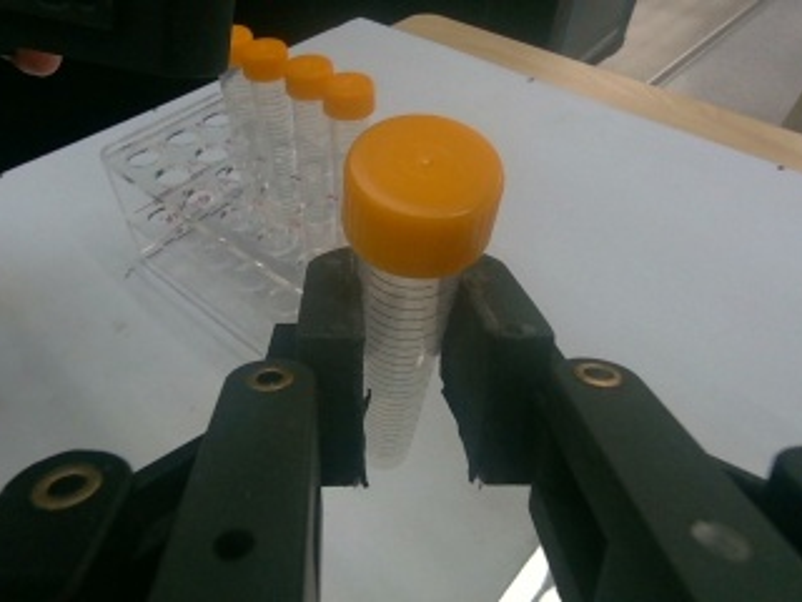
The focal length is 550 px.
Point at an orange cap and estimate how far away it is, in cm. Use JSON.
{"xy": [349, 86], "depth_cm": 21.2}
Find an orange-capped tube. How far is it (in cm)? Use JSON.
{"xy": [439, 229], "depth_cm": 6.8}
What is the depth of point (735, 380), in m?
0.264
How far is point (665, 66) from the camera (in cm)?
201.5
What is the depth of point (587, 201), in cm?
35.6
